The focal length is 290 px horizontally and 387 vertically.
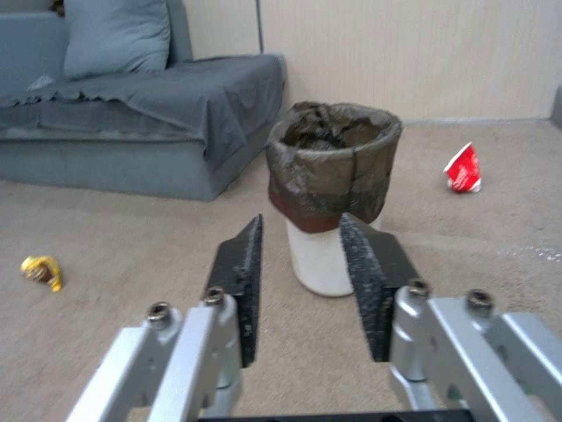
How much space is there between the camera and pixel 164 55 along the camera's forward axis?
137.6 cm

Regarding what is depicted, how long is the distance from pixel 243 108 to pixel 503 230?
82.4 centimetres

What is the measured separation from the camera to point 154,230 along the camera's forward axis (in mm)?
839

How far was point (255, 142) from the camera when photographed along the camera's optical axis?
1.24 metres

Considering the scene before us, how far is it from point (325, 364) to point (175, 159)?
76.9cm

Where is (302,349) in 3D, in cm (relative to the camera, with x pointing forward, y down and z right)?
(46.7, 16.7, 3.8)

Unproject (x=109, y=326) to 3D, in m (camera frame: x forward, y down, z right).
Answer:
(0.561, 0.167, -0.338)

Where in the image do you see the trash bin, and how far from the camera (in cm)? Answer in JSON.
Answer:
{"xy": [331, 193], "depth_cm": 49.0}

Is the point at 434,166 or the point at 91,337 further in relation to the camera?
the point at 434,166

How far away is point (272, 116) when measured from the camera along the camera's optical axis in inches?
51.41

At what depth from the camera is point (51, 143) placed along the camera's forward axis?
1.17 meters

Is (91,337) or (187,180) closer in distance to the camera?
(91,337)

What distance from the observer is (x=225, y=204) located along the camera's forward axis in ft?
3.04

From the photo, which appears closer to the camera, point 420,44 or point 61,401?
point 61,401

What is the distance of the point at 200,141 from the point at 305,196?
546 millimetres

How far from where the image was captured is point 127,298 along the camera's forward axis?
61.7cm

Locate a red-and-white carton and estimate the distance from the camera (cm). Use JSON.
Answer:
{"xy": [464, 170], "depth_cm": 86.3}

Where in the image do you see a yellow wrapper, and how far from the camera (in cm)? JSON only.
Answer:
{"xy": [41, 270], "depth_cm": 71.5}

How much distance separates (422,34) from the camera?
48.46 inches

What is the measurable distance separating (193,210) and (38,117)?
0.76 meters
